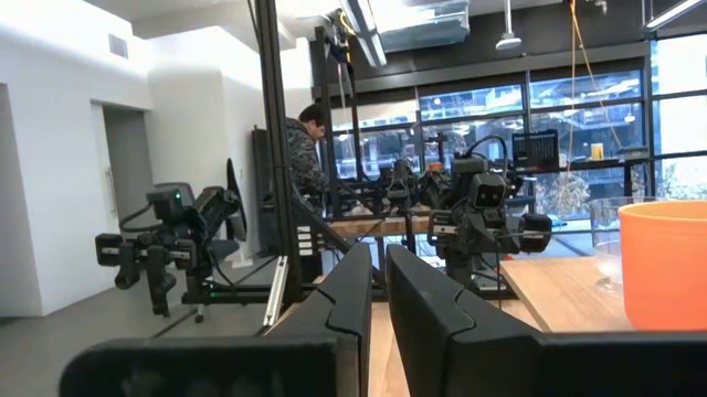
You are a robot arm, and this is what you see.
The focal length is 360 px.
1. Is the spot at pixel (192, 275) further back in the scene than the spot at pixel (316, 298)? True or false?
True.
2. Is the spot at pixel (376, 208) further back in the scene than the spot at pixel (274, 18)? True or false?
True.
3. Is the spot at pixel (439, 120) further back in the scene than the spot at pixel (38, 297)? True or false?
True.
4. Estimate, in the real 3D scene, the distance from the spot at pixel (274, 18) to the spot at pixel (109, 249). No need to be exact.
Roughly 56 cm in a straight line.
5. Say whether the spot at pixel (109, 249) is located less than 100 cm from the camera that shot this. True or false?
True.
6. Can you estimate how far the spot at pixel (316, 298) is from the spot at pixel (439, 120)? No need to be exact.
They're about 451 cm apart.
